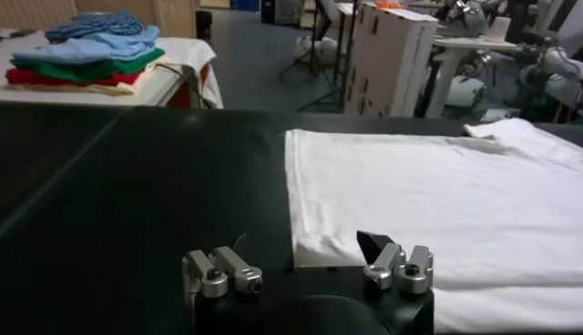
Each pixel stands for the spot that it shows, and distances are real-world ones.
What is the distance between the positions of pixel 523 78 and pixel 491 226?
214.5 cm

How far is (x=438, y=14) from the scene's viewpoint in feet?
9.260

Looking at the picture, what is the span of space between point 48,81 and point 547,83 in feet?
7.532

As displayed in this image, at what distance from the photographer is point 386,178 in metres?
0.416

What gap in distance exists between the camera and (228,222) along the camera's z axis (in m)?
0.334

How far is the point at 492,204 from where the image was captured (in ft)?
1.255

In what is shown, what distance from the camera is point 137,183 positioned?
0.380 metres

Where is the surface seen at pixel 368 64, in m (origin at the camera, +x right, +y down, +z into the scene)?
(0.405, -0.554, 1.587)

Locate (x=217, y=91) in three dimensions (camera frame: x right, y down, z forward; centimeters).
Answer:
(-29.3, -30.0, 116.3)

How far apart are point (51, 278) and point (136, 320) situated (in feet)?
0.321

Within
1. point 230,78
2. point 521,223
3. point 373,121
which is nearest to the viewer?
point 521,223

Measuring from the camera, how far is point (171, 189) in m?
0.373

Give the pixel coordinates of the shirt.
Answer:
(428, 201)

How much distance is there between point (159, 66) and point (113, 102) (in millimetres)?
228

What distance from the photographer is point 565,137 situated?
56.5 cm

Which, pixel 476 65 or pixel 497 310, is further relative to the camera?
pixel 476 65

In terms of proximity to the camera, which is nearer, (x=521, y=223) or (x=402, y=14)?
(x=521, y=223)

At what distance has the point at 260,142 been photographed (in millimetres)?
475
